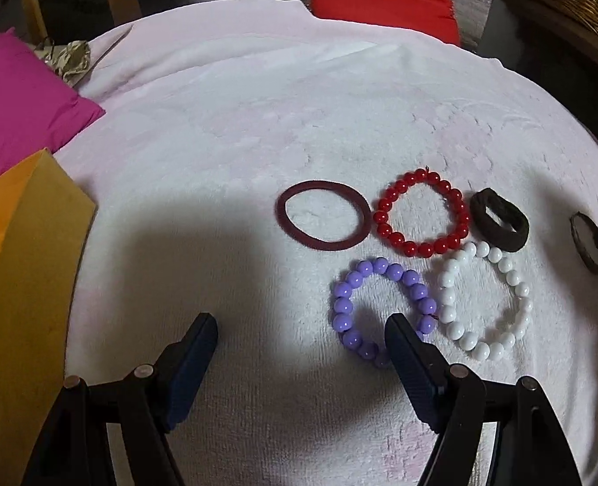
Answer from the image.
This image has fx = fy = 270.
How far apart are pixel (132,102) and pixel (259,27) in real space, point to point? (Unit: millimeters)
Straight line: 224 millimeters.

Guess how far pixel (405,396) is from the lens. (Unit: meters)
Looks like 0.101 meters.

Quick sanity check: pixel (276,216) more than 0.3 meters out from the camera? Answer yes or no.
No

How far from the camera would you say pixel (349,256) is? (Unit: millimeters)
Depth: 140 millimeters.

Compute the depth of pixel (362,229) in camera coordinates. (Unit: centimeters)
14.9 centimeters from the camera.

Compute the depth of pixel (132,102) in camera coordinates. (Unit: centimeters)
Depth: 26.9 centimeters.

